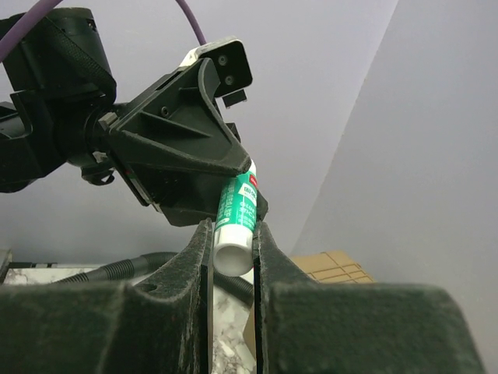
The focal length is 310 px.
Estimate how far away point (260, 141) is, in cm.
75.2
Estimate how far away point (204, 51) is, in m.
0.253
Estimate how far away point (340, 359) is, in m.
0.029
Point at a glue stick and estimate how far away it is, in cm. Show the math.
Pixel: (236, 222)
Endpoints: (217, 217), (255, 220)
Size in pixels = √((255 − 217)² + (220 − 217)²) = 38 px
True size ≈ 1.7 cm
Depth = focal length × true size / size in pixels = 310 × 1.7 / 38 = 13.9 cm
